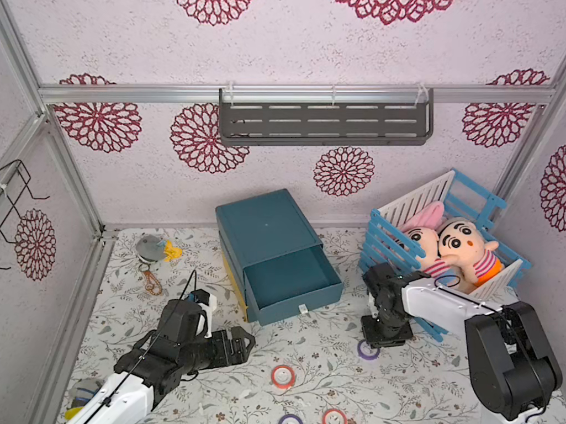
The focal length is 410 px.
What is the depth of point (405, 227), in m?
1.081
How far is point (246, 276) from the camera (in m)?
0.860
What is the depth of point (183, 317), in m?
0.639
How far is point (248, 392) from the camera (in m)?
0.916
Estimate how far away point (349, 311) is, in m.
1.054
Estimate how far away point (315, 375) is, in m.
0.940
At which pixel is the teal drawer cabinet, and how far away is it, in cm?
(277, 262), 86.4 cm
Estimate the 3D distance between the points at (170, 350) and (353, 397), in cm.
46.0
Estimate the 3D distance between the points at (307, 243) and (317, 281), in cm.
9.3
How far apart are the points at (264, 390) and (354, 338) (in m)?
0.251
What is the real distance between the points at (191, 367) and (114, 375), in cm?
14.8
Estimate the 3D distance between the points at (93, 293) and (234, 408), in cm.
51.3
